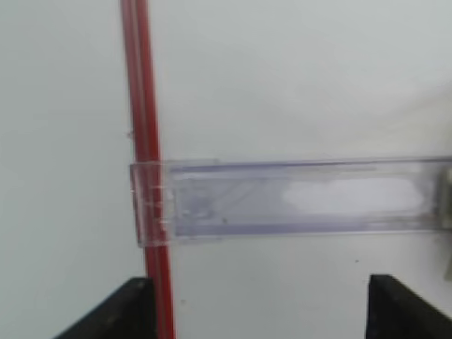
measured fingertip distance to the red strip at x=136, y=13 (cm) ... 12.9
